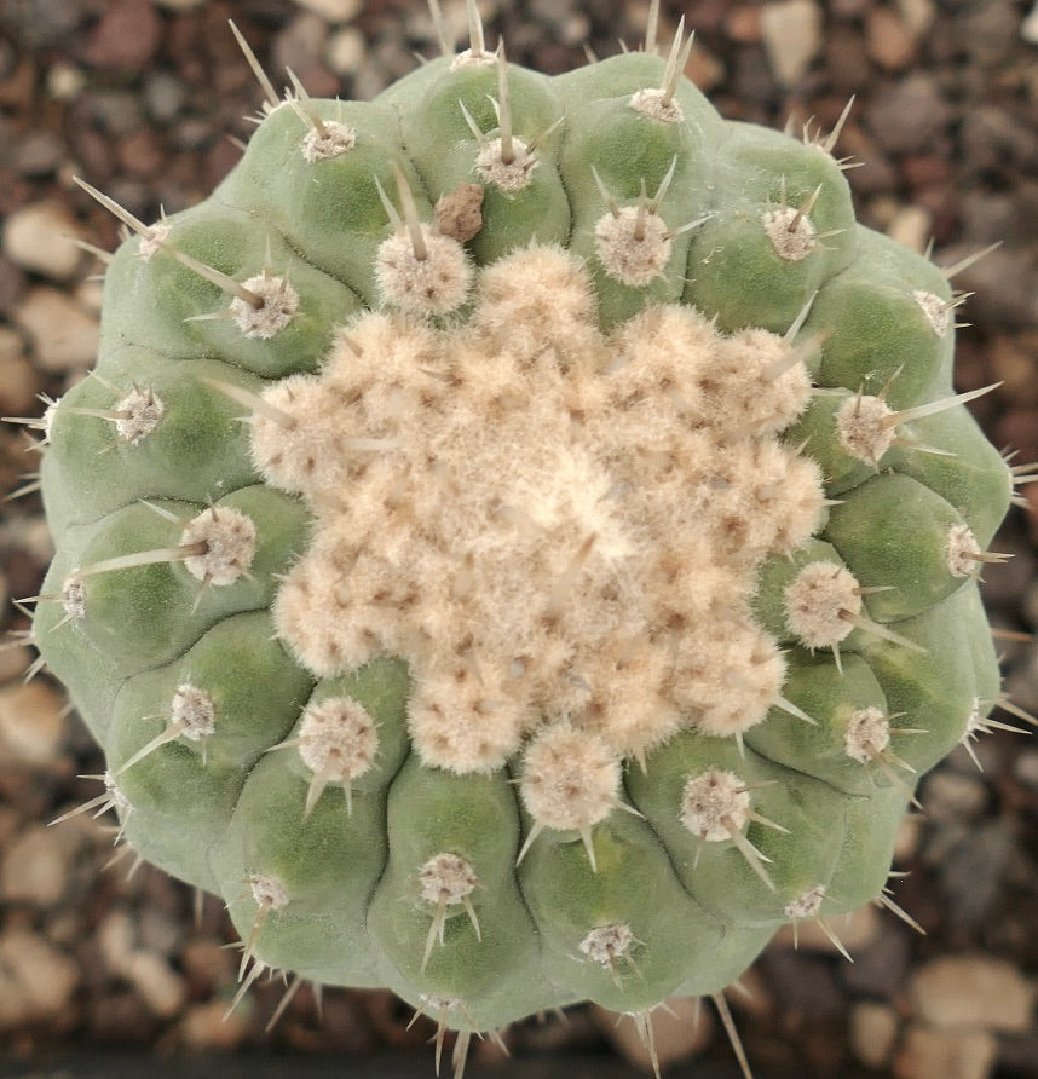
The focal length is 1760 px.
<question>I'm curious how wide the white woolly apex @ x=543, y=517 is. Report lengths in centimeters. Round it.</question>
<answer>The real-world width of the white woolly apex @ x=543, y=517 is close to 4cm.</answer>
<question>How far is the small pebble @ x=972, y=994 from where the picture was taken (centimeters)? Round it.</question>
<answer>Seen from the camera, the small pebble @ x=972, y=994 lies at a depth of 20cm.</answer>
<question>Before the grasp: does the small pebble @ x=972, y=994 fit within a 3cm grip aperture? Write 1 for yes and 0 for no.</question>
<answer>1</answer>
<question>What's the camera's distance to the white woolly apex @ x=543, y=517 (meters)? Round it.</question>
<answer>Looking through the camera, the white woolly apex @ x=543, y=517 is about 0.12m away.</answer>
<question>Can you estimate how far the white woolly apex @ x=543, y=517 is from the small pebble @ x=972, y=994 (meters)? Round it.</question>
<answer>As the crow flies, the small pebble @ x=972, y=994 to the white woolly apex @ x=543, y=517 is 0.11m.</answer>
